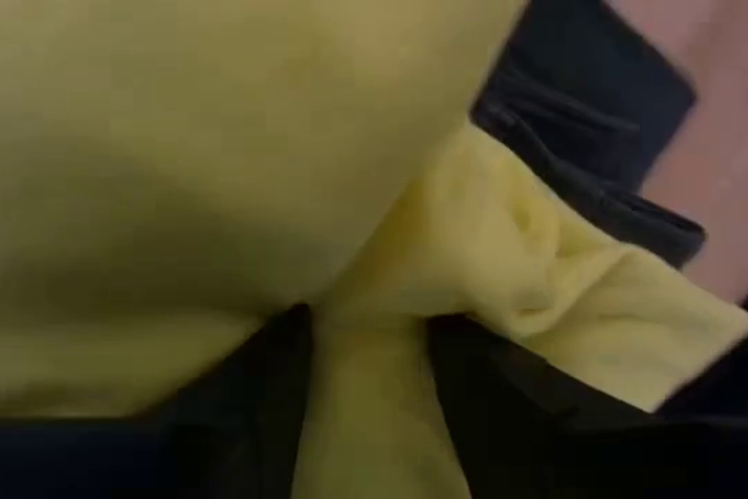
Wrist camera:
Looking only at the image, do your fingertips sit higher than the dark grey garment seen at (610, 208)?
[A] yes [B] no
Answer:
B
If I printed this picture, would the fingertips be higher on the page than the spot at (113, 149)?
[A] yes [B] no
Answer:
B
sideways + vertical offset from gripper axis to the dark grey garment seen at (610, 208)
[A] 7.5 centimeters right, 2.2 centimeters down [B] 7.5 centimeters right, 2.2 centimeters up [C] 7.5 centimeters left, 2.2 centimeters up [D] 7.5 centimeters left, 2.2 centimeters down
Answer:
B
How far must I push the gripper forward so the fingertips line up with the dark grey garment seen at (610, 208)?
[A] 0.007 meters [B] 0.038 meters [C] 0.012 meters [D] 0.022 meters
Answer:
B
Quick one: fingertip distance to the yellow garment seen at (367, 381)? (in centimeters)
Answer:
1.2 centimeters
